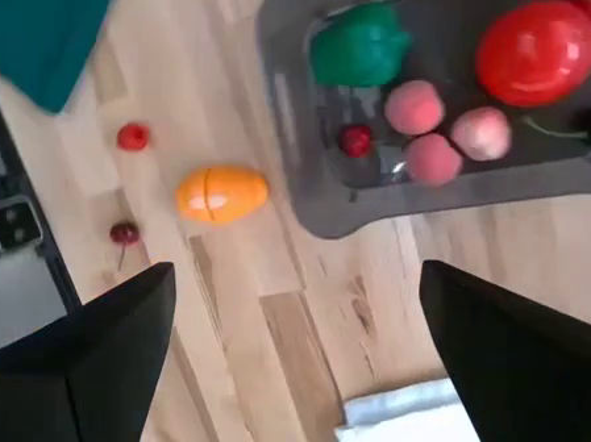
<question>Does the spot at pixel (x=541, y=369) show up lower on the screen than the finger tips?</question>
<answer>Yes.</answer>
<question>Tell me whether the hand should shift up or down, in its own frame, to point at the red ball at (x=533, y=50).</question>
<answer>Up.</answer>
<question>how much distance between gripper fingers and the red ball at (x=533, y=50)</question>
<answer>Approximately 7.6 inches.</answer>
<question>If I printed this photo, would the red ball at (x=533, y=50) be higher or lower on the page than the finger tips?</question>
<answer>Higher.</answer>
